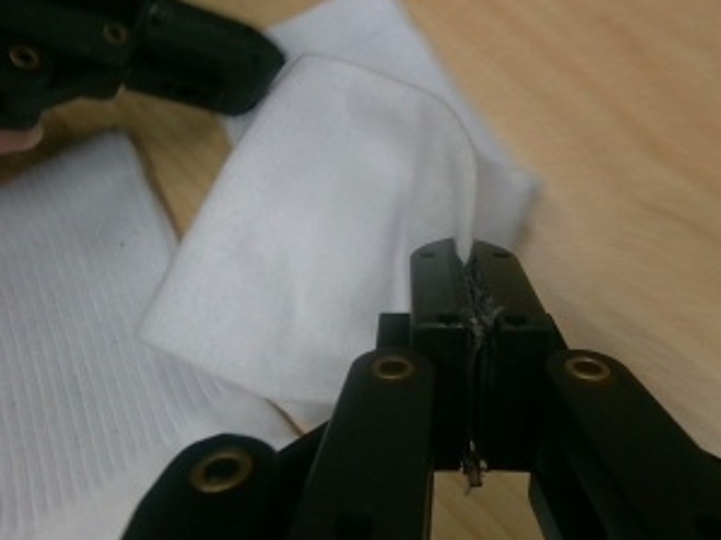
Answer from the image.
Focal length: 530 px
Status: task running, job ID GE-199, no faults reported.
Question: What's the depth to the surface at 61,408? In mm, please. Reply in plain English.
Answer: The depth is 146mm.

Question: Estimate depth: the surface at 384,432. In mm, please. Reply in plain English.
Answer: The surface at 384,432 sits about 61mm away.

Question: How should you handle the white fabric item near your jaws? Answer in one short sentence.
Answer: Pinch its edge firmly and lift it slowly so it doesn't slip or snag.

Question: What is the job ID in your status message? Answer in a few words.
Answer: The job ID is GE-199.

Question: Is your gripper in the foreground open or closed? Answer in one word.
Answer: Closed

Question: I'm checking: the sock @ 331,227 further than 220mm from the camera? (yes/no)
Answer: No

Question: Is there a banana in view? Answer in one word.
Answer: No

